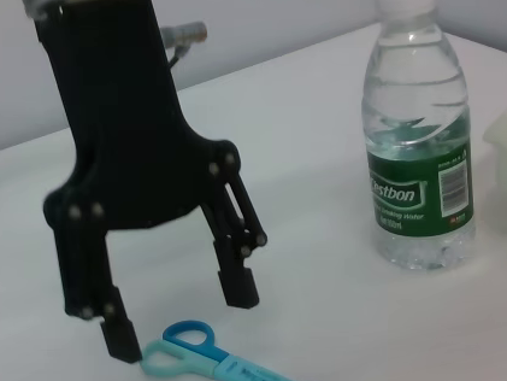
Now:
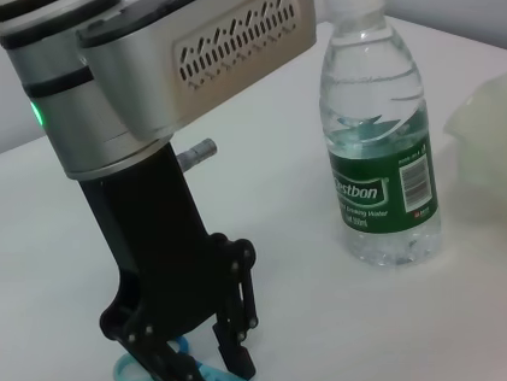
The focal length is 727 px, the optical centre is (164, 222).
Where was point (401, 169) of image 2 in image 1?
[440, 173]
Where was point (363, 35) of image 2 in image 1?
[411, 37]
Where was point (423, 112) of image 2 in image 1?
[465, 119]
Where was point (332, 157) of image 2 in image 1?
[371, 157]
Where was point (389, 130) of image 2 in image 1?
[430, 134]
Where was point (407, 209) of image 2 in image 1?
[443, 213]
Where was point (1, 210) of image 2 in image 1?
[32, 194]
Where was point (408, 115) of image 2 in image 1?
[450, 121]
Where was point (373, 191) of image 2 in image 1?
[411, 193]
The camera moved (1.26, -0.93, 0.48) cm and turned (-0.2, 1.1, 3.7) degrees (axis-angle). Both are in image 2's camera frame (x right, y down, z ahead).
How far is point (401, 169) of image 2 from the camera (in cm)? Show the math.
Match in image 1: (440, 173)
Lens distortion: small
Without the rotation = (440, 173) rotated by (0.2, -1.1, -3.7) degrees = (420, 154)
Shift in x = 420 − 401 = 19 px
Pixels from centre = 420 − 164 = 256 px
Depth = (focal length × move right − pixels from centre × move ahead) ÷ shift = (727 × 1.26 − 256 × 0.48) ÷ 19 = (916.02 − 122.88) ÷ 19 = 793.14 ÷ 19 = 41.7 cm
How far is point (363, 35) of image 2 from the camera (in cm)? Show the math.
Match in image 1: (411, 37)
Lens distortion: small
Without the rotation = (411, 37) rotated by (0.2, -1.1, -3.7) degrees = (383, 20)
Shift in x = 383 − 363 = 20 px
Pixels from centre = 383 − 164 = 219 px
Depth = (focal length × move right − pixels from centre × move ahead) ÷ shift = (727 × 1.26 − 219 × 0.48) ÷ 20 = (916.02 − 105.12) ÷ 20 = 810.9 ÷ 20 = 40.5 cm
